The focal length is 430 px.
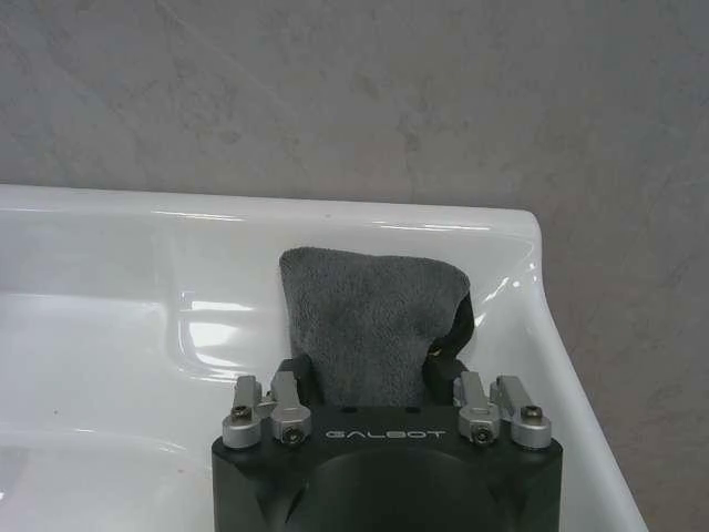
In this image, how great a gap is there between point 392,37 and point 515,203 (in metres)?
0.127

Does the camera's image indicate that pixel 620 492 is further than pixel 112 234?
No

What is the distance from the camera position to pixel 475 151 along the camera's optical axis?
0.253 meters

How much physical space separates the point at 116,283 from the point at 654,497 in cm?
62.5

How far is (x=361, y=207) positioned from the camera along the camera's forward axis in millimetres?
267

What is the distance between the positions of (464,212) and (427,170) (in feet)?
0.116

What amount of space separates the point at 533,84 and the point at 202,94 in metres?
0.177

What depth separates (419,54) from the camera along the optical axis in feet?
0.723

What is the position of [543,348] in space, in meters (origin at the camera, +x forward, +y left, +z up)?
(0.224, -0.102, -0.042)

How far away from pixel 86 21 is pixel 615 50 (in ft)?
0.865

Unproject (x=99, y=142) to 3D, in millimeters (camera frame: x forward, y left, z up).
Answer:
(252, 144, 73)

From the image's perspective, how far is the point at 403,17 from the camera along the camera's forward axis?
0.210 metres

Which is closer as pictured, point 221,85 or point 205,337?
point 221,85

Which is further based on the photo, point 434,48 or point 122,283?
point 122,283

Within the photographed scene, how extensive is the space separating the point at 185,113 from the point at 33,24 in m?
0.077

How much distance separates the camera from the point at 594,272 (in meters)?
0.309

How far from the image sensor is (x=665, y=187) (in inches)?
10.54

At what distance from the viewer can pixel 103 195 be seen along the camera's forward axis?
264mm

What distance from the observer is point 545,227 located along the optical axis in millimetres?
286

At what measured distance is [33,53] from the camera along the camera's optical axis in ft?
0.724

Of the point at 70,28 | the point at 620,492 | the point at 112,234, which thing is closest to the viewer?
the point at 620,492

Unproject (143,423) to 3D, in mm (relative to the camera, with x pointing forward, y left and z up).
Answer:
(232, 109, -84)

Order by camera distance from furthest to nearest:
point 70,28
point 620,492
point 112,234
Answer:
1. point 112,234
2. point 70,28
3. point 620,492
